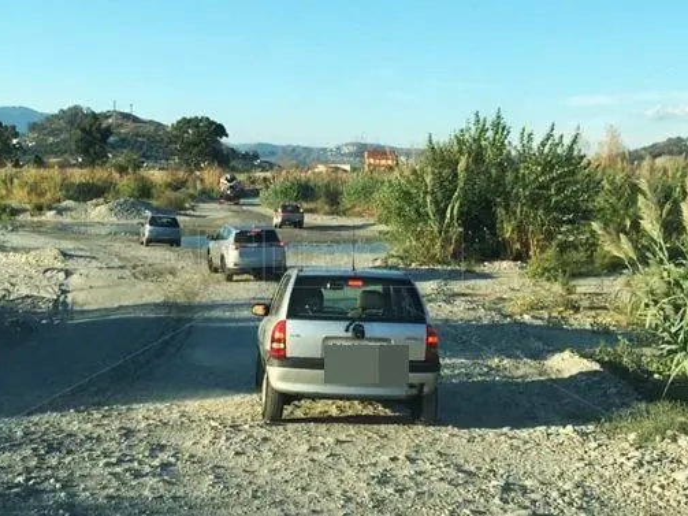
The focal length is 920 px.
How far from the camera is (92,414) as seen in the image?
951 cm

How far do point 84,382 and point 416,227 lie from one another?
19.9 m

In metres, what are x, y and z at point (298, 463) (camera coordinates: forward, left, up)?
(7.78, 0.38, -1.74)

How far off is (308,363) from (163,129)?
2202 inches

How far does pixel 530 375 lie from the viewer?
12486 millimetres

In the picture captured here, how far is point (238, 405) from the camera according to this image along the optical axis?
405 inches

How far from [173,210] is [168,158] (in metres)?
8.87

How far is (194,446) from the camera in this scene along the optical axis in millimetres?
8289

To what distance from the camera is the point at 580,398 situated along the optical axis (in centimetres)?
1107

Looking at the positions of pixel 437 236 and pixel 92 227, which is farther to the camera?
pixel 92 227

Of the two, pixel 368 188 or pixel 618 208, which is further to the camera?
pixel 368 188

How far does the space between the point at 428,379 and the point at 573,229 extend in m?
20.7

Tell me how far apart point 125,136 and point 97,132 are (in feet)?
9.89

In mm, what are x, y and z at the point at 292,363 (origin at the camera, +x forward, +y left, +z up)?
(8895, 505, -1023)

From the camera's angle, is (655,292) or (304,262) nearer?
(655,292)

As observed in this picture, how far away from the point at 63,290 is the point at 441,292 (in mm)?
8999

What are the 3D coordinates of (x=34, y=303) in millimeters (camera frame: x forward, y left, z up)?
(17969, 6119, -894)

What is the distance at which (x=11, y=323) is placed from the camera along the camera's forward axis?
14.7 meters

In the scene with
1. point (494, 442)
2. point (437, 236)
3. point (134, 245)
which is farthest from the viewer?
point (134, 245)

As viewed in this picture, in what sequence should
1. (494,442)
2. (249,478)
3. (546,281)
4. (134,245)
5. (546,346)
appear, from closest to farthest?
(249,478) → (494,442) → (546,346) → (546,281) → (134,245)

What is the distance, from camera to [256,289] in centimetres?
2319

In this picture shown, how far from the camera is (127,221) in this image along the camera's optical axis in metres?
56.8

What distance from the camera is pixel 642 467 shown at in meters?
7.96
